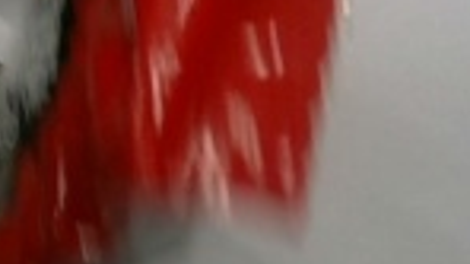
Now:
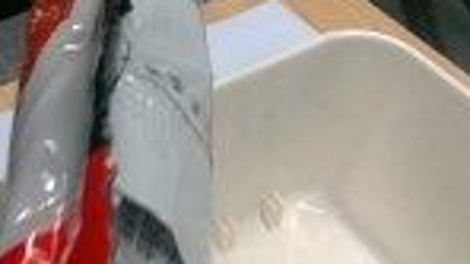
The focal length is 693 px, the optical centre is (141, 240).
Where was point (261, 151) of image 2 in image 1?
out of view
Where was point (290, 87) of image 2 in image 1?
out of view
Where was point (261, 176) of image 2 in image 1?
out of view
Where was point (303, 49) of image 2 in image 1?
out of view
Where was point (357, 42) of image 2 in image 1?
out of view
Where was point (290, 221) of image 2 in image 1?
out of view
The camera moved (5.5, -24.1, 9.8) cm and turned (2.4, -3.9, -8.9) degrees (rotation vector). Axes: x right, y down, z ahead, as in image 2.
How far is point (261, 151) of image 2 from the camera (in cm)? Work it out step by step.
Match in image 1: out of view, so can't triangulate
Depth by eye ≈ 28.6 cm
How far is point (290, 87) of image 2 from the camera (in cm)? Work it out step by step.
Match in image 1: out of view, so can't triangulate
Depth by eye ≈ 26.5 cm
